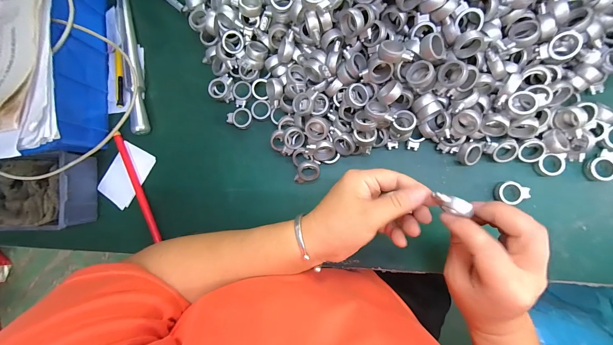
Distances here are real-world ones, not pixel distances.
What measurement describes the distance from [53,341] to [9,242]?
390 millimetres

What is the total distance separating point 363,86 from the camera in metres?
0.286

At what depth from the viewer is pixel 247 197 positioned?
347mm

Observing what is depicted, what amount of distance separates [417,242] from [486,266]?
0.359ft

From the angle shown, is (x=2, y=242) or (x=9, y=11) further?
(x=2, y=242)

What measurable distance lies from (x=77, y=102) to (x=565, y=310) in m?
0.824

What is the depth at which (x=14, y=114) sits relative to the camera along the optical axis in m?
0.254

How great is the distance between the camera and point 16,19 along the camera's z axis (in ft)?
0.919

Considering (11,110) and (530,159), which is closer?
(11,110)

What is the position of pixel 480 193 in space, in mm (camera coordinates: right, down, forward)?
(203, 24, 308)

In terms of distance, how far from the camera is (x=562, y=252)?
29.5 cm

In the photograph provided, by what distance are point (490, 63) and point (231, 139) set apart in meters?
0.307

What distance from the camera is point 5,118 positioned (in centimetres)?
25.1

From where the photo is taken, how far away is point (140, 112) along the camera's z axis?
1.151 ft

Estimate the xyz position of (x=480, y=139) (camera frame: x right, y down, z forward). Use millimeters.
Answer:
(201, -38, 305)

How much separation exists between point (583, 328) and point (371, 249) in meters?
0.386

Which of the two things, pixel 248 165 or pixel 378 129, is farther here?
pixel 248 165

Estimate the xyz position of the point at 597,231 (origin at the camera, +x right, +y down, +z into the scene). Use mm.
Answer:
(315, 64, 285)

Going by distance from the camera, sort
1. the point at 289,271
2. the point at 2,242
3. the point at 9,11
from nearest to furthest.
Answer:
the point at 289,271 → the point at 9,11 → the point at 2,242

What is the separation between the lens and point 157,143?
36.5 cm

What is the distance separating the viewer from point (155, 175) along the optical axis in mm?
364

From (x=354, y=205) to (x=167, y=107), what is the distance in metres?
0.296

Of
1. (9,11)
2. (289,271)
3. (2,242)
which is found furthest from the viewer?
(2,242)
